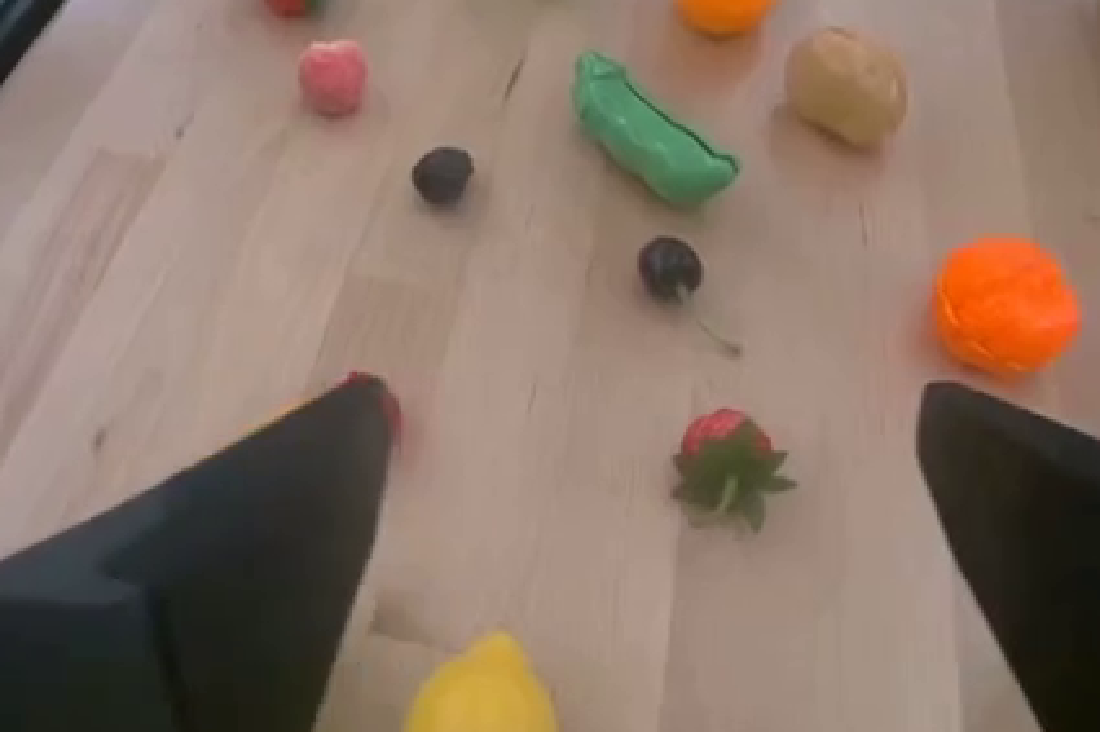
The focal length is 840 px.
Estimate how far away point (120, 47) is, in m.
0.402
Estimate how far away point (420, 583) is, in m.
0.271
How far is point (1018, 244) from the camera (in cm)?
31.5
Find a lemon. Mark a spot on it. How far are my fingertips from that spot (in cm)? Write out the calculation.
Where the fingertips would meet: at (643, 435), depth ~ 10.9 cm
Lemon: at (482, 704), depth ~ 21.9 cm
Ahead = object depth - fingertip depth = 21.9 - 10.9 = 11.0 cm
Right of the fingertips ~ -3.1 cm
Down from the fingertips ~ 9.0 cm
Distance = sqrt(ahead**2 + right**2 + down**2) = sqrt(11.0**2 + (-3.1)**2 + 9.0**2) = 14.5 cm
